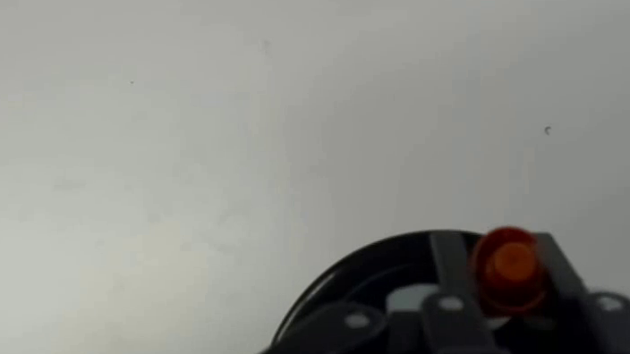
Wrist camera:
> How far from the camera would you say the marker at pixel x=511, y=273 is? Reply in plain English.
It's 0.139 meters away.
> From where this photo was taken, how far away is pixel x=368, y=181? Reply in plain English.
Maybe 0.295 meters.
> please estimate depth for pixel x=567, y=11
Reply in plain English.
It's about 0.316 meters away.
